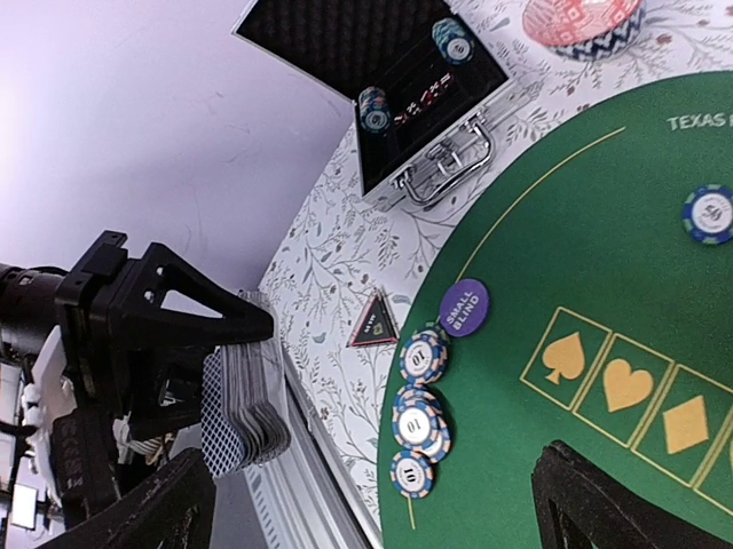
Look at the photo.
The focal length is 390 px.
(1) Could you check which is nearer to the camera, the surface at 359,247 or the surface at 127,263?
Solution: the surface at 127,263
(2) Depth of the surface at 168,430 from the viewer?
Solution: about 18.2 centimetres
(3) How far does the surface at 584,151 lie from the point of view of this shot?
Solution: about 25.7 centimetres
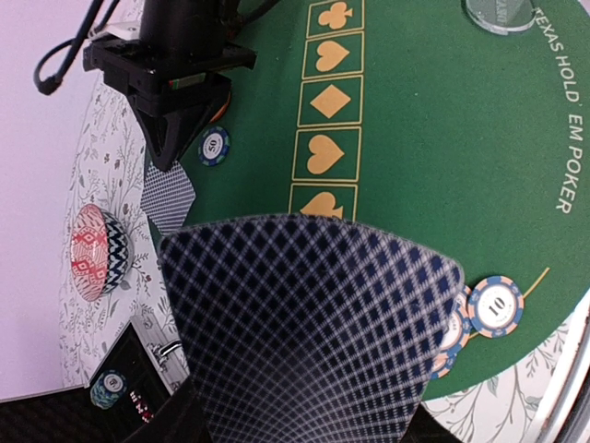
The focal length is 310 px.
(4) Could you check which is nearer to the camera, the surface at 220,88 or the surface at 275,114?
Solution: the surface at 220,88
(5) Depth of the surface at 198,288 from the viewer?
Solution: about 5.8 centimetres
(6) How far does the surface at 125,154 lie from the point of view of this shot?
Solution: about 38.5 centimetres
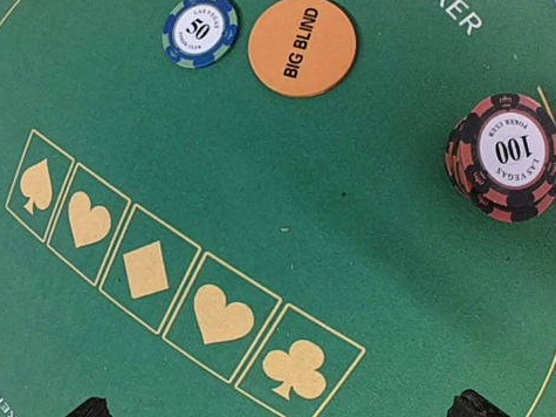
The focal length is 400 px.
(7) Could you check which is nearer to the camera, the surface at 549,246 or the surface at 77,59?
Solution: the surface at 549,246
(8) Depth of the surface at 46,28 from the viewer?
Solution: about 20.4 centimetres
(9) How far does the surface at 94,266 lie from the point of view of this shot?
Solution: about 20.2 centimetres
